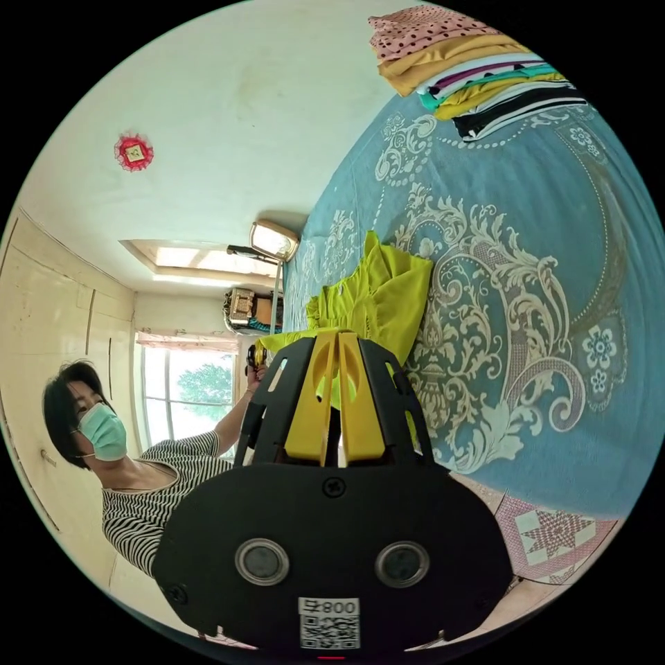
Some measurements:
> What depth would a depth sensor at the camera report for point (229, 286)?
3.47 m
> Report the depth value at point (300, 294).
1.47 m
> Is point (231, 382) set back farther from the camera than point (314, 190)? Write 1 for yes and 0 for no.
1
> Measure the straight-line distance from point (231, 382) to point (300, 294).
4.12 m
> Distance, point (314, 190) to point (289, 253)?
0.81 m
